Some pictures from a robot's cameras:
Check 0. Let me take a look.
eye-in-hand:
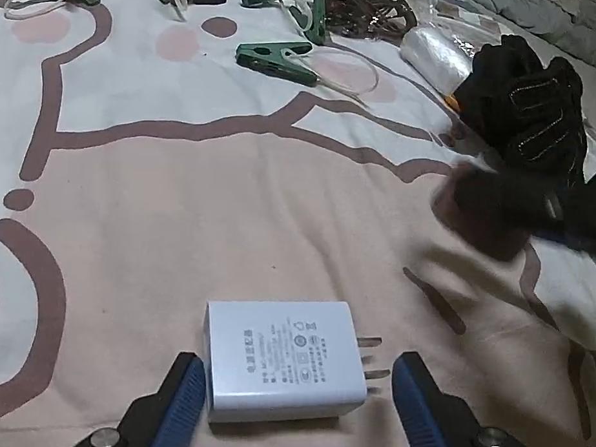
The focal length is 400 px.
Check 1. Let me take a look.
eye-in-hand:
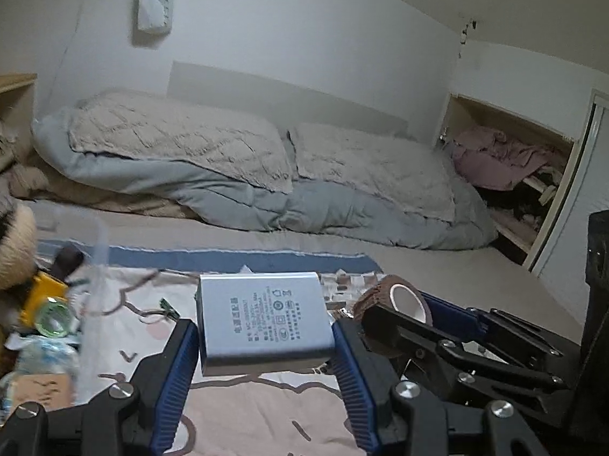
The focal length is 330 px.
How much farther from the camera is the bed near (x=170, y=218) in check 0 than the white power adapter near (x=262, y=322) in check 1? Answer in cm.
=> 3.6 centimeters
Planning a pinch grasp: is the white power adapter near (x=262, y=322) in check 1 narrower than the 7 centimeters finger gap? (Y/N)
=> Y
